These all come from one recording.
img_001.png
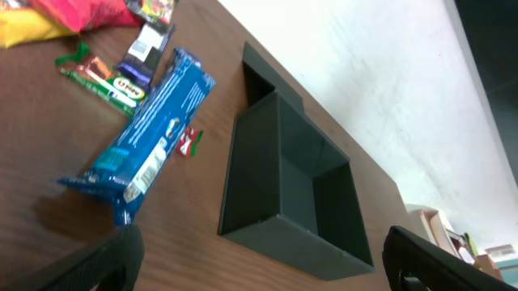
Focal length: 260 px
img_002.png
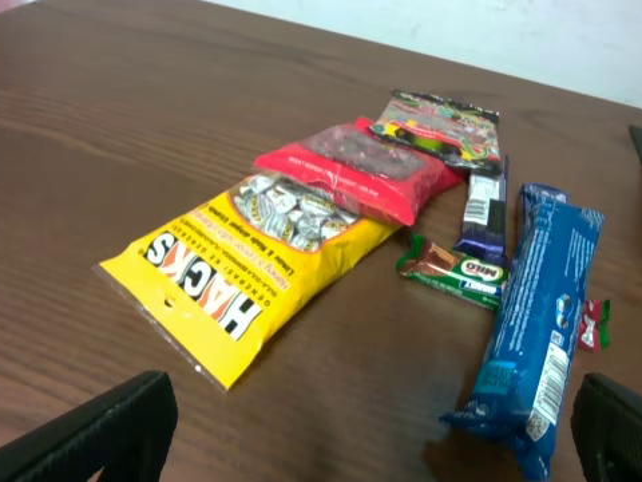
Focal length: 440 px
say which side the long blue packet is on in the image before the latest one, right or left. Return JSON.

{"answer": "left"}

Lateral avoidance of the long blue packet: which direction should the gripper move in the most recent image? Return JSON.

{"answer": "left"}

